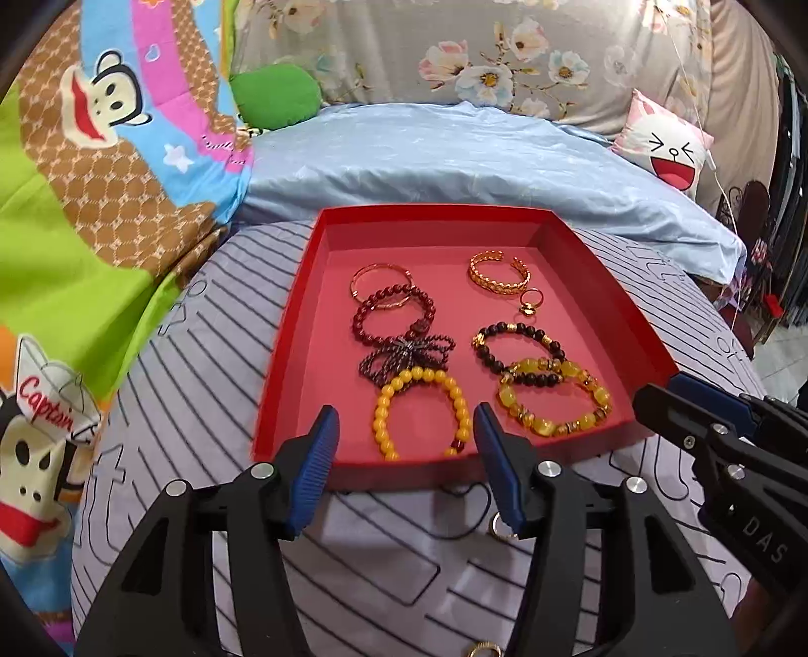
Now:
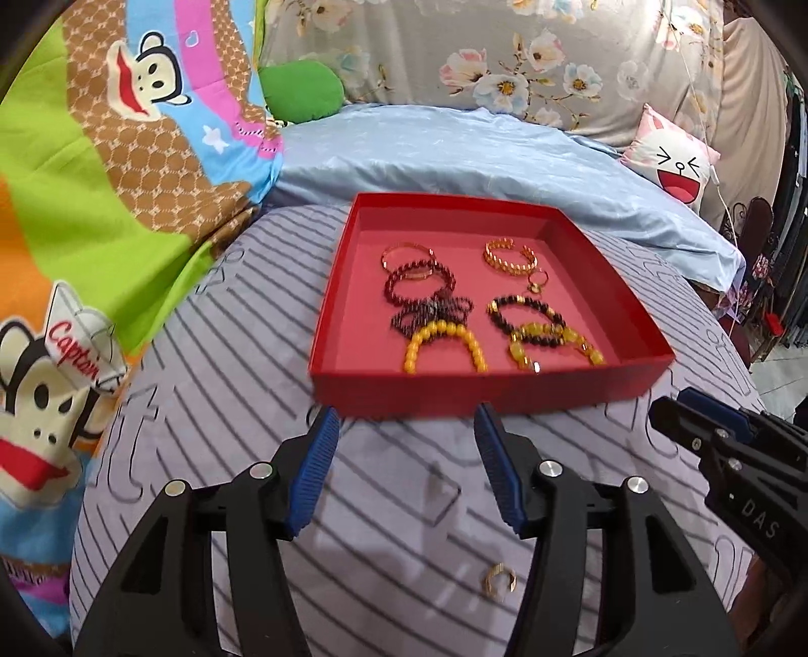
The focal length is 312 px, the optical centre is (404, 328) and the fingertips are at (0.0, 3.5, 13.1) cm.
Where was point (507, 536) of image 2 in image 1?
[492, 612]
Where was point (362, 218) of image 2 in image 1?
[330, 237]
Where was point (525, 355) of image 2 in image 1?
[517, 402]
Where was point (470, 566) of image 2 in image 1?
[451, 643]
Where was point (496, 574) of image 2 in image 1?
[480, 649]
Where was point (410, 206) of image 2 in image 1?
[384, 220]
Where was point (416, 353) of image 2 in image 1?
[387, 408]
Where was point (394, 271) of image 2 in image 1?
[364, 302]
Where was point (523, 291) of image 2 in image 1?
[515, 315]
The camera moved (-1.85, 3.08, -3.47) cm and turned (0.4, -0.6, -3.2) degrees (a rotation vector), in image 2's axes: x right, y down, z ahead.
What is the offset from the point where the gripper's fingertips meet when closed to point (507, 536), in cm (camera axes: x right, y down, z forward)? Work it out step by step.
Same point in image 1: (492, 612)
Lens distortion: too large to triangulate
Estimated depth ≈ 13.3 cm
Right of the camera ≈ 5.5 cm
Down from the camera ≈ 11.1 cm
Offset = (right, down, depth) − fingertips = (5.5, 11.1, 13.3) − (0.0, 3.5, 13.1) = (5.5, 7.6, 0.2) cm
Between the fingers? no
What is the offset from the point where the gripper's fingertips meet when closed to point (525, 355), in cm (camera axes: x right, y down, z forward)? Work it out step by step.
Same point in image 1: (517, 402)
Lens distortion: small
Corrected for the turn = (517, 402) rotated by (-0.4, 0.6, 3.2) degrees = (517, 411)
Shift in y = 411 − 355 = 56 px
Pixels from centre = 411 − 328 = 83 px
Depth = (focal length × move down − pixels from centre × move ahead) / shift = (312 × 3.08 − 83 × (-3.47)) / 56 = (960.96 − (-288.01)) / 56 = 1248.97 / 56 = 22.3 cm
Right of the camera ≈ 9.2 cm
Down from the camera ≈ 2.0 cm
Offset = (right, down, depth) − fingertips = (9.2, 2.0, 22.3) − (0.0, 3.5, 13.1) = (9.2, -1.5, 9.2) cm
Between the fingers? no
